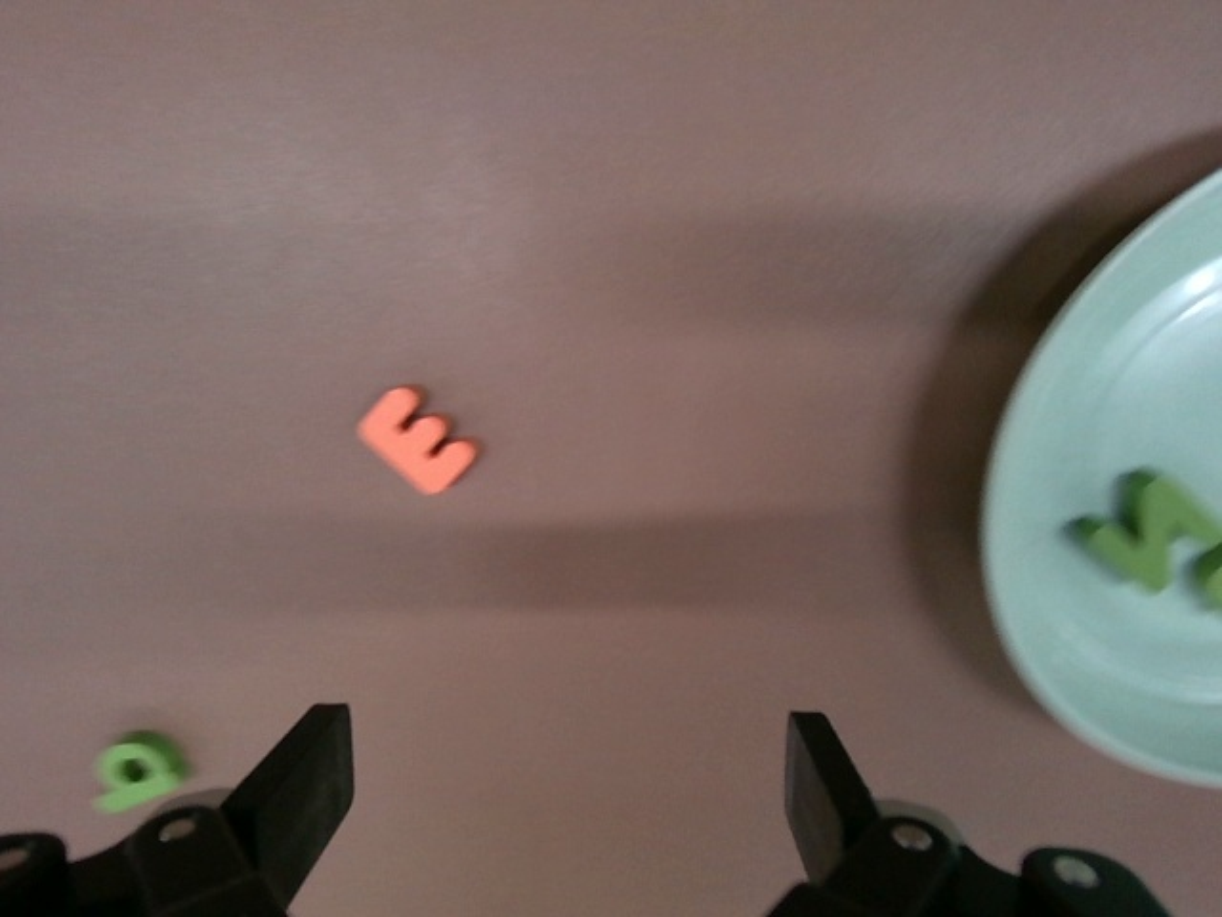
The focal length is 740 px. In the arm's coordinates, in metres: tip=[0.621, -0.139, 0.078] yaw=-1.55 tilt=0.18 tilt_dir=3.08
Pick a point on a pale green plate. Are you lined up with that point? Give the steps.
Pale green plate: pixel (1117, 392)
Where the gripper would land: (589, 588)
Error right in the picture ~ 0.159 m
Error up in the picture ~ 0.065 m
Picture right, in the arm's axes = (cos(yaw), sin(yaw)) = (cos(-1.55), sin(-1.55)) = (0.021, -1.000)
Picture up, in the arm's axes = (-sin(yaw), cos(yaw)) = (1.000, 0.021)
Move = error right * picture right + error up * picture up = 0.159 * (0.021, -1.000) + 0.065 * (1.000, 0.021) = (0.068, -0.158) m
Goal = tip + move = (0.621, -0.139) + (0.068, -0.158) = (0.689, -0.297) m
Length of the move = sqrt(0.068**2 + (-0.158)**2) = 0.172 m
Lined up (within 0.02 m)? 0.172 >= 0.02, so no
